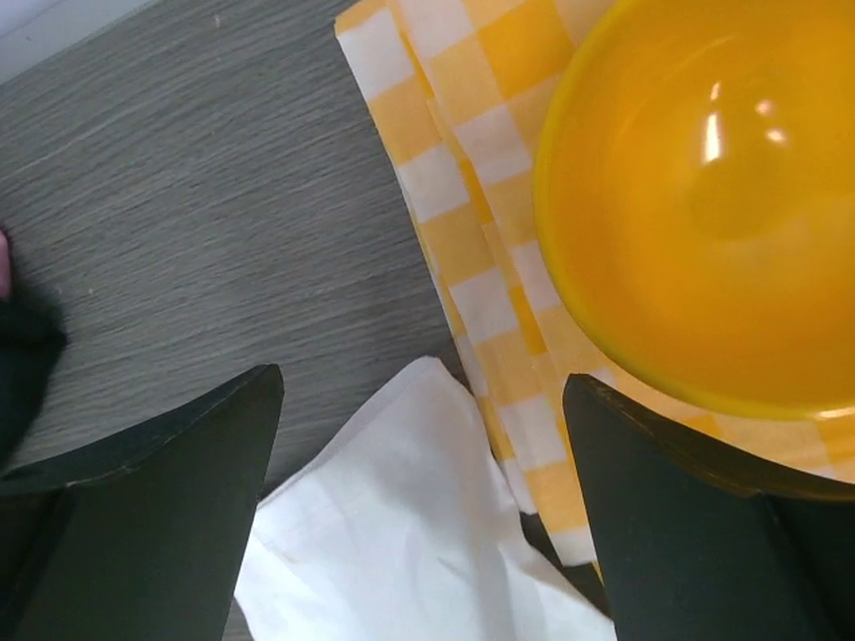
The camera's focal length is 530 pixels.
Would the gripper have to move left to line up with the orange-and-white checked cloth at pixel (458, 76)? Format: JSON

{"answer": false}

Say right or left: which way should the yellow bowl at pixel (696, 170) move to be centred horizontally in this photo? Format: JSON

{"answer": "left"}

